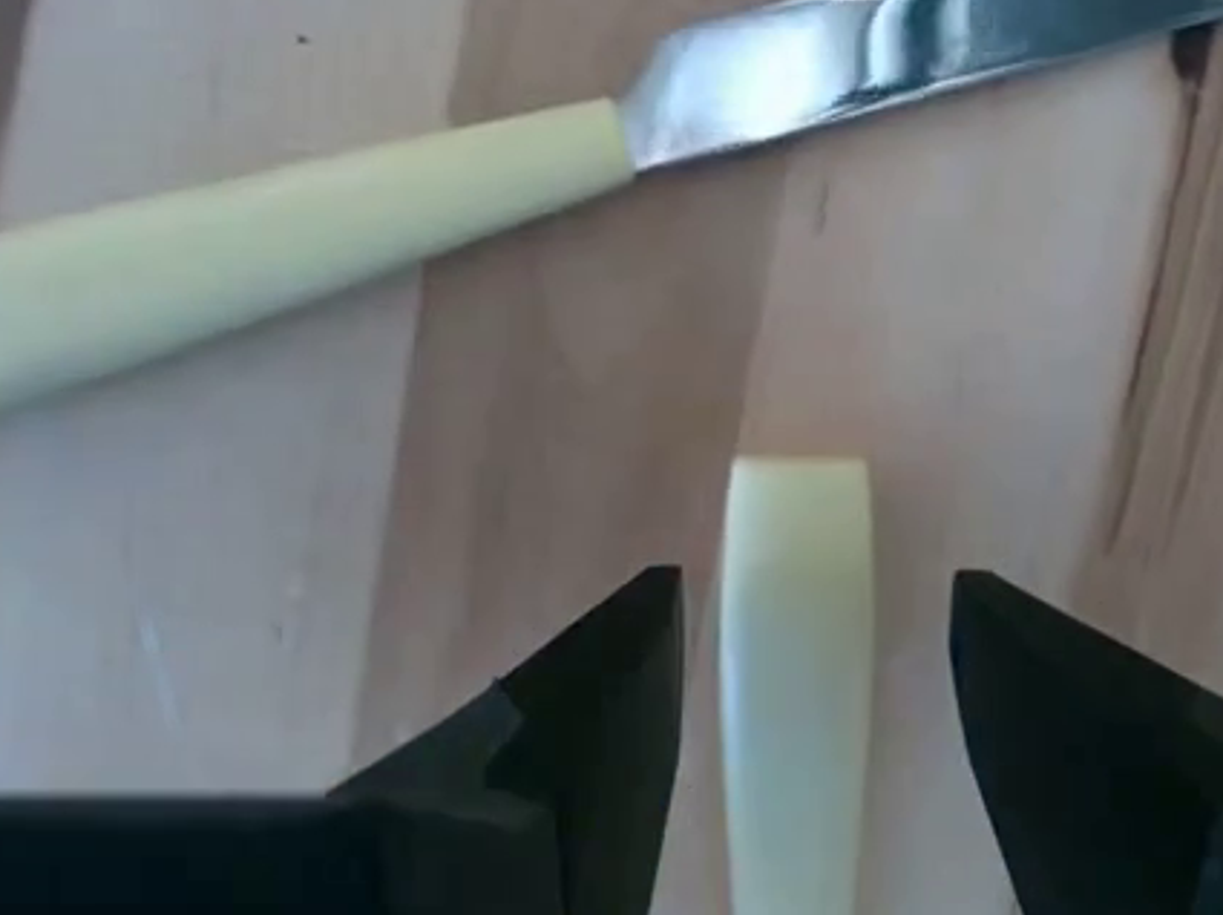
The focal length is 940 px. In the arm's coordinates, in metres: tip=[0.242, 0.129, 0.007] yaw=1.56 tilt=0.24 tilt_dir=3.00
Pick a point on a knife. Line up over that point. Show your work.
Knife: pixel (798, 689)
Going straight down, the gripper lands at: (811, 573)
Offset right in the image ≈ -0.002 m
Offset up in the image ≈ -0.016 m
Image right, in the arm's axes = (cos(yaw), sin(yaw)) = (cos(1.56), sin(1.56)) = (0.011, 1.000)
Image up, in the arm's axes = (-sin(yaw), cos(yaw)) = (-1.000, 0.011)
Move = offset right * image right + offset up * image up = -0.002 * (0.011, 1.000) + (-0.016) * (-1.000, 0.011) = (0.016, -0.002) m
New position = tip + move = (0.242, 0.129) + (0.016, -0.002) = (0.258, 0.127) m
Length of the move = sqrt(0.016^2 + (-0.002)^2) = 0.016 m
Already lined up (within 0.02 m)? 0.016 < 0.02, so yes
